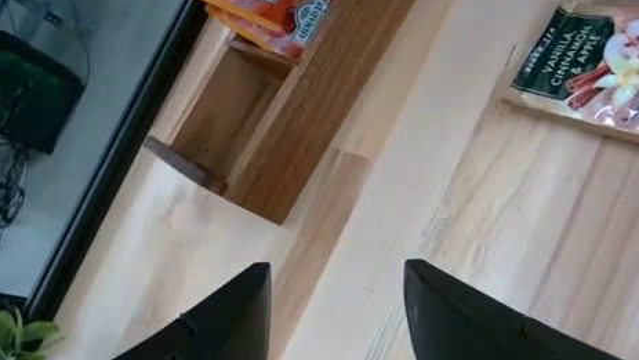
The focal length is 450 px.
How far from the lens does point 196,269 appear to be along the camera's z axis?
0.293 metres

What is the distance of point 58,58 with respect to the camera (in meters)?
2.760

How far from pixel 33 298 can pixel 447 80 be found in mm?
365

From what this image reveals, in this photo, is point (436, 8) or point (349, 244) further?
point (436, 8)

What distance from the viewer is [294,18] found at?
0.270 metres

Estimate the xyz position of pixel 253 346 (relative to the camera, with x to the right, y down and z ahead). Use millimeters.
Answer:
(-13, 32, 83)

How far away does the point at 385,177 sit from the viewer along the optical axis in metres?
0.241

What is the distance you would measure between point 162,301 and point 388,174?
17.9cm

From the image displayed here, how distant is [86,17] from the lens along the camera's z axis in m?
2.776

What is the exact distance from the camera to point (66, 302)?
14.24 inches

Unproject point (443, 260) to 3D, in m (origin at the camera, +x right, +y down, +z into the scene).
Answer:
(0.057, 0.037, 0.207)

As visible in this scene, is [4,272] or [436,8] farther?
[4,272]

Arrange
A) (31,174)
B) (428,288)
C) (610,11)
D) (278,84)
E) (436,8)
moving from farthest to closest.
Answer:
1. (31,174)
2. (278,84)
3. (436,8)
4. (610,11)
5. (428,288)

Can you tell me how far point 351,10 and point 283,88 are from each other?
5.6 centimetres

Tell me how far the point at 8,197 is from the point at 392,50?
2857mm

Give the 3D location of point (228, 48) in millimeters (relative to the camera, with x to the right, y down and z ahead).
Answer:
(-57, -81, 280)

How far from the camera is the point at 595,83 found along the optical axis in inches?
7.75

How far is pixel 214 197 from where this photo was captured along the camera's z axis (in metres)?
0.308

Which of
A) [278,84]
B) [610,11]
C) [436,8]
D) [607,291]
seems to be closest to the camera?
[607,291]

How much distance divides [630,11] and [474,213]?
0.109 meters

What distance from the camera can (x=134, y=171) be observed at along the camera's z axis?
1.233 ft

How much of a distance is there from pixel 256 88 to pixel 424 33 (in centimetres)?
11.3

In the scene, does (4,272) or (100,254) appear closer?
(100,254)
